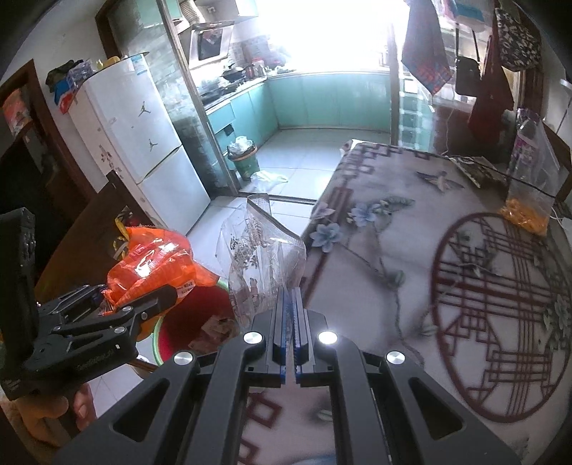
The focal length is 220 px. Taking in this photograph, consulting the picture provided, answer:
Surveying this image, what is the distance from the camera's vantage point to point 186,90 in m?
1.158

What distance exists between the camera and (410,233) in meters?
0.356

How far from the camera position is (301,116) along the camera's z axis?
2437mm

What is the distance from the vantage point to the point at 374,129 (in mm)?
2185

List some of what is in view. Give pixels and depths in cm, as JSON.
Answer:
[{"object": "table", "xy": [410, 250], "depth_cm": 33.3}]

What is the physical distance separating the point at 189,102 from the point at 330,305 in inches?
63.86

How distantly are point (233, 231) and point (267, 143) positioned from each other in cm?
260.5

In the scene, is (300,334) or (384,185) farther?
(384,185)

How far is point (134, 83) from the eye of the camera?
87.6 centimetres

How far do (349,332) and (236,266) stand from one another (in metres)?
0.214

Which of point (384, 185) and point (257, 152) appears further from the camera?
point (257, 152)

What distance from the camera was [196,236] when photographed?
163.7cm

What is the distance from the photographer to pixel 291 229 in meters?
1.463

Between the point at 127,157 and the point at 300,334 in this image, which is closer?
the point at 300,334

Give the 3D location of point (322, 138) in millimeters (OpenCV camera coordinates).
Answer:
(401, -1158, 2274)

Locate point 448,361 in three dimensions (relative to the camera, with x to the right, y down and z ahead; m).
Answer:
(0.223, 0.165, 0.206)

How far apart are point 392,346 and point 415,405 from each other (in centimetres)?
24.7

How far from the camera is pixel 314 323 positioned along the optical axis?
9.2 cm
